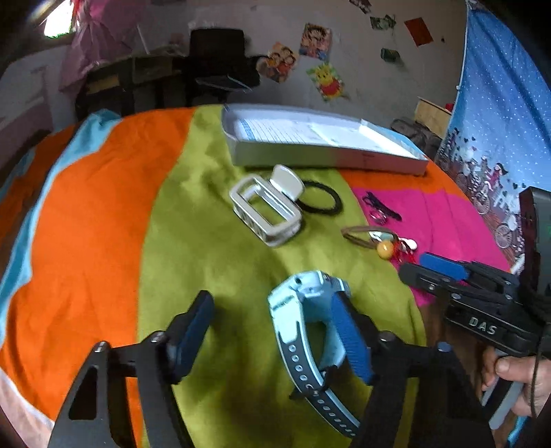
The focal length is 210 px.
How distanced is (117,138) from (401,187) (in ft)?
1.725

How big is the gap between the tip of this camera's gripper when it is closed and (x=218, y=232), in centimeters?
6.4

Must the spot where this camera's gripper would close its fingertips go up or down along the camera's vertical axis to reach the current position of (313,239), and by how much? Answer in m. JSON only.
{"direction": "up", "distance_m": 0.035}

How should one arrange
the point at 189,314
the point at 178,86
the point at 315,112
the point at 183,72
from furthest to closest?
the point at 178,86 > the point at 183,72 > the point at 315,112 > the point at 189,314

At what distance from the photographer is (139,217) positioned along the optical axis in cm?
13.7

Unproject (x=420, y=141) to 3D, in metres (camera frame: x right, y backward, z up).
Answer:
(0.880, -0.928, 0.589)

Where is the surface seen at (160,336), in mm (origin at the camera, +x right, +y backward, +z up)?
(-44, -70, -38)

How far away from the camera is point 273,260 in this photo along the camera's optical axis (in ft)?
0.548

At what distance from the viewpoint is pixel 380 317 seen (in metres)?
0.140

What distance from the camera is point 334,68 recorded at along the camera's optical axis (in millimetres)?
1434

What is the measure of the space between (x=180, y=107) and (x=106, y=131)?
1.699m

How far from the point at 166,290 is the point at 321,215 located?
0.508ft

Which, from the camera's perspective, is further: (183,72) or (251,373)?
(183,72)

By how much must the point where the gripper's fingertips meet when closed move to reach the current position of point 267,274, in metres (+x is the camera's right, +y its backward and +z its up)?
(-0.003, -0.020, 0.011)

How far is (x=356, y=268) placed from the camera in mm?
172

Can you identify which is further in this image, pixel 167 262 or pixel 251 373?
pixel 167 262

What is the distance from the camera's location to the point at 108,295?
102 millimetres

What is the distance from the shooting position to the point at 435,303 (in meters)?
0.151

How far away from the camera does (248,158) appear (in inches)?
9.05

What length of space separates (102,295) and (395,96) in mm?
2596

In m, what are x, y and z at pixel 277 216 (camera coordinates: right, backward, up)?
(0.004, -0.186, 0.021)

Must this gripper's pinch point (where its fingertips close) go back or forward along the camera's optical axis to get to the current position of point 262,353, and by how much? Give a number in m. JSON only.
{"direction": "back", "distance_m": 0.025}

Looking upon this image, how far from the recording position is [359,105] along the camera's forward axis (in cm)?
170.9

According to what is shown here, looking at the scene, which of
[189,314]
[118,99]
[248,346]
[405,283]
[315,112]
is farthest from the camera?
[118,99]

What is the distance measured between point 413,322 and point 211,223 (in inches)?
7.33

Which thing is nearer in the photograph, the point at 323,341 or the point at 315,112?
the point at 323,341

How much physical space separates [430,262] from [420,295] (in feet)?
0.123
